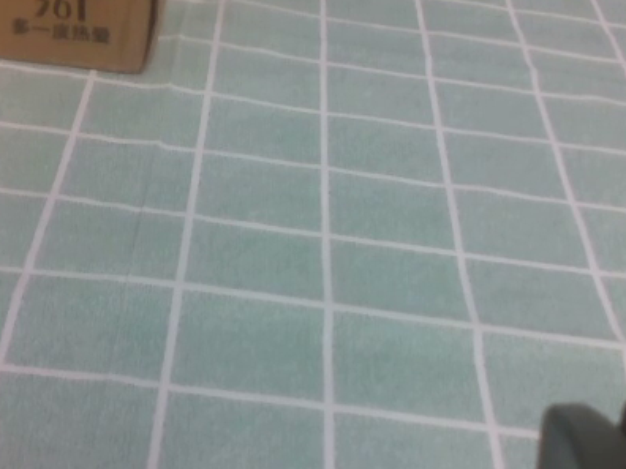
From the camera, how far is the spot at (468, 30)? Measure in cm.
46.4 centimetres
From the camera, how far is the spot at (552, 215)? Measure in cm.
36.4 centimetres
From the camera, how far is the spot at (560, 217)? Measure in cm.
36.4 centimetres
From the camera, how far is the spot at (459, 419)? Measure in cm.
28.0 centimetres
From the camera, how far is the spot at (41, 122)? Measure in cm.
35.6 centimetres
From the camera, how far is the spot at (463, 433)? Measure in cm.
27.6 centimetres
